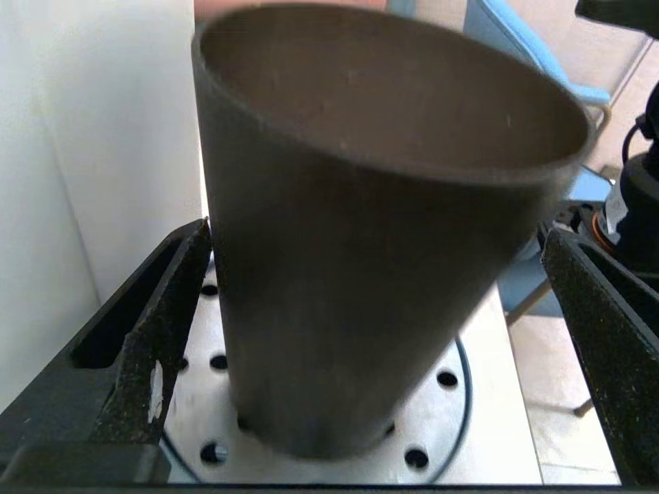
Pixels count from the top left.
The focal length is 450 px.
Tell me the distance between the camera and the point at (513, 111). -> The depth is 10.4 centimetres.
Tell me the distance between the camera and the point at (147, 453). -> I'd say 6.2 centimetres.
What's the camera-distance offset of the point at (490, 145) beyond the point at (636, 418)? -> About 3.0 centimetres.
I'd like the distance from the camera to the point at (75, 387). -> About 7.3 centimetres from the camera.
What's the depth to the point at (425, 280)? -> I'd estimate 7.6 centimetres.
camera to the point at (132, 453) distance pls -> That's 6.1 centimetres.
